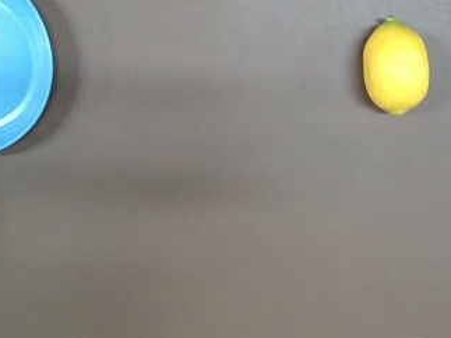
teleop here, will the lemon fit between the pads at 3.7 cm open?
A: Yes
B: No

B

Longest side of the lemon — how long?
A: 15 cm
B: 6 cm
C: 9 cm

C

